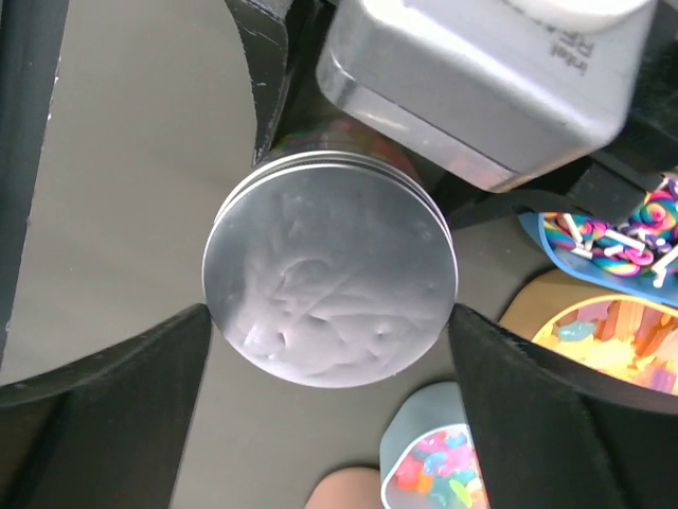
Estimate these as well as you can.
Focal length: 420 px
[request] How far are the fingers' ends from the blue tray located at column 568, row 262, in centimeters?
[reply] 12.6
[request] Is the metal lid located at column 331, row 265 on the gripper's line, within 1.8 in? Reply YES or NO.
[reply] YES
